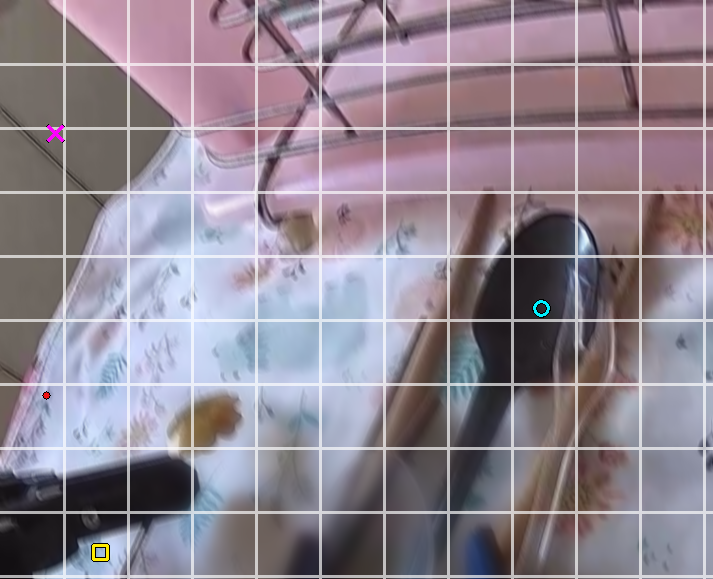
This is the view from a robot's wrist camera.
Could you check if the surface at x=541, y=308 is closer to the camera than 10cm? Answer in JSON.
{"estimate": false}
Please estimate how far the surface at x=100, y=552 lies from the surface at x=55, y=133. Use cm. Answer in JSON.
{"estimate_cm": 94}
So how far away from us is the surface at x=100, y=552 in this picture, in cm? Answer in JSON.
{"estimate_cm": 20}
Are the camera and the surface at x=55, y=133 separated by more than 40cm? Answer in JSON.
{"estimate": true}
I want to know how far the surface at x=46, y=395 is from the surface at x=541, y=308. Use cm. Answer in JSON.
{"estimate_cm": 26}
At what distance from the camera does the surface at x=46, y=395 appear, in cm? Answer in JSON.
{"estimate_cm": 28}
